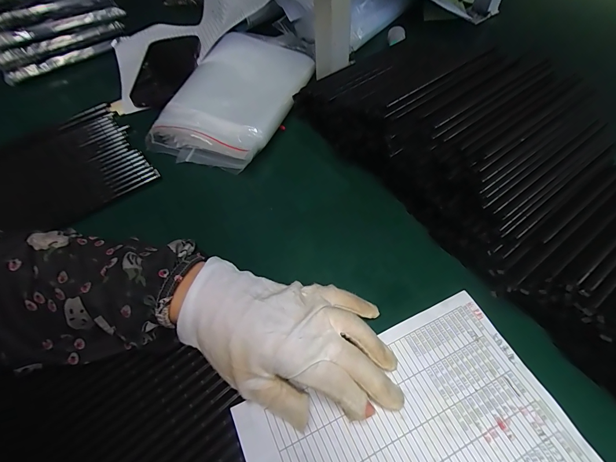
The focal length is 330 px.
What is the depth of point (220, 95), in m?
0.39
